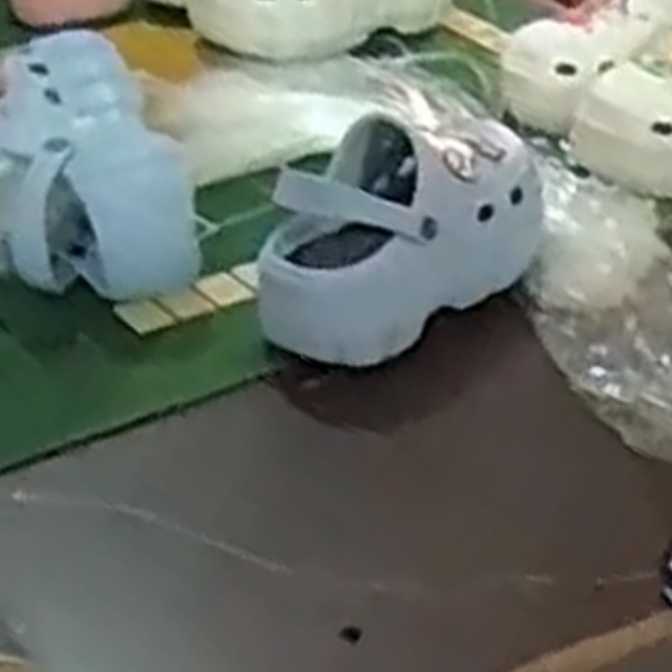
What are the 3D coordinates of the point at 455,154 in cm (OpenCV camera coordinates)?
(7.6, -11.5, 101.9)

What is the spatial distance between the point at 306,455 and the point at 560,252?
0.788 feet

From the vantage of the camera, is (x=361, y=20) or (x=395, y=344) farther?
(x=361, y=20)

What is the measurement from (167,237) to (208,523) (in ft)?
0.653

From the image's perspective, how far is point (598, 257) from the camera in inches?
42.64

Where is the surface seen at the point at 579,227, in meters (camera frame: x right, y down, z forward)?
(0.169, -0.075, 1.108)

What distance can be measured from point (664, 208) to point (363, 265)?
0.284 meters

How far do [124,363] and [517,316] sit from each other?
0.258 meters

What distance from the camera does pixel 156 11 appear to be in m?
1.465

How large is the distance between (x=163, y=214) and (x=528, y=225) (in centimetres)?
24.3

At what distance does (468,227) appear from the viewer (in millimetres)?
1012

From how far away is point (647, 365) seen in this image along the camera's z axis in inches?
39.13

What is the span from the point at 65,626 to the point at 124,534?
0.209ft

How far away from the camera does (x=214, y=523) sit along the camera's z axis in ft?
3.093

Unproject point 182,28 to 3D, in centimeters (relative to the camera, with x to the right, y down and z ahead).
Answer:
(-13.9, -27.8, 146.8)

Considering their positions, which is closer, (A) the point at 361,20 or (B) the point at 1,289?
(B) the point at 1,289

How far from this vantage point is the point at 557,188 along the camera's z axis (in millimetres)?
1130

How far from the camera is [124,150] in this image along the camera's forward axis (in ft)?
3.353

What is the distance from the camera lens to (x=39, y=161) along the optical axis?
1018mm

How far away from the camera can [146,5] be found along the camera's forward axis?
1464mm
